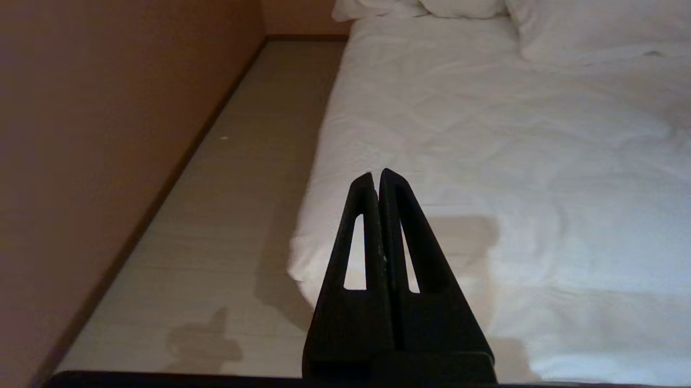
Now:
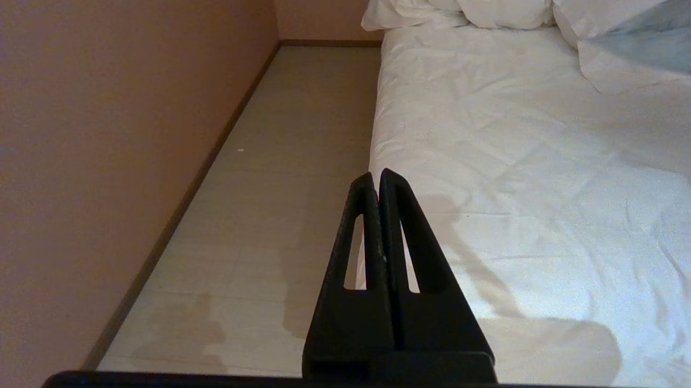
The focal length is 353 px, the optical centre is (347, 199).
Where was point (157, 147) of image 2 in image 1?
[139, 131]
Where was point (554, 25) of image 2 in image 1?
[507, 14]
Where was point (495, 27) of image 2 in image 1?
[453, 16]
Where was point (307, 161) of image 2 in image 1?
[286, 147]
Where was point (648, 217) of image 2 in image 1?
[547, 174]
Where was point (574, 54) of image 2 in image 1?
[518, 39]
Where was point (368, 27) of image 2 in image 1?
[338, 18]
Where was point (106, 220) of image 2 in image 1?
[89, 196]
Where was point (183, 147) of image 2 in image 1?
[166, 133]
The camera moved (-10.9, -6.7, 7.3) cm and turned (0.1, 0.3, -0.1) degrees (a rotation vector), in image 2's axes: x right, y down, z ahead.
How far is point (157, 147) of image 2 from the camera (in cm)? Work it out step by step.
In image 1: (139, 131)
Lens distortion: small
Without the rotation = (139, 131) rotated by (-0.1, -0.3, 0.1) degrees = (137, 131)
Disparity in x = 137 - 157 = -20 px
Pixels from centre = 137 - 347 = -210 px
Depth = (focal length * move right - pixels from centre * move ahead) / disparity = (353 * (-10.9) - (-210) * 7.3) / (-20) = (-3847.7 - (-1533)) / (-20) = -2314.7 / (-20) = 115.7 cm
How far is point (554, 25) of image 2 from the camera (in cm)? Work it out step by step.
In image 1: (507, 14)
Lens distortion: small
Without the rotation = (507, 14) rotated by (-0.1, -0.3, 0.1) degrees = (505, 15)
Disparity in x = 505 - 554 = -49 px
Pixels from centre = 505 - 347 = 158 px
Depth = (focal length * move right - pixels from centre * move ahead) / disparity = (353 * (-10.9) - 158 * 7.3) / (-49) = (-3847.7 - 1153.4) / (-49) = -5001.1 / (-49) = 102.1 cm
